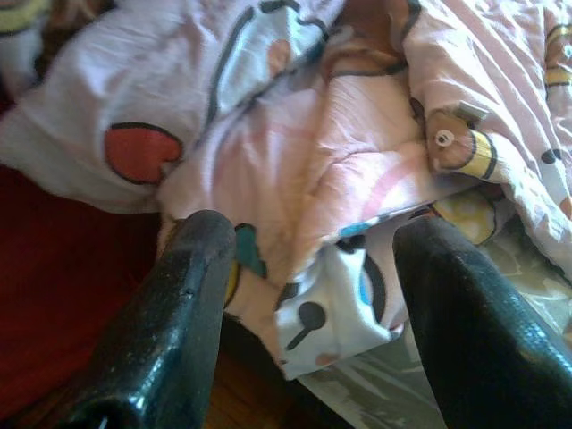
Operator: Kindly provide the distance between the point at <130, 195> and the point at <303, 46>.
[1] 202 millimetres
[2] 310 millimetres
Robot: 1
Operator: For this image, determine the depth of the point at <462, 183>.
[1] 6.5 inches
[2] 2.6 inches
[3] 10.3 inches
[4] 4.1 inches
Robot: 3
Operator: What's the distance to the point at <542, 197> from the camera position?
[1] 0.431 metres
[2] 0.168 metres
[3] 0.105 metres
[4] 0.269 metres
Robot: 4
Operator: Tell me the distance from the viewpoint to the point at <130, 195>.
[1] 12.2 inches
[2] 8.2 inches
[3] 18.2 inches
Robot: 1
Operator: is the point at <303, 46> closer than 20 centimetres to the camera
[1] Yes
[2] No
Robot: 2
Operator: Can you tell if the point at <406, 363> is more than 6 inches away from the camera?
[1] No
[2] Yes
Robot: 2
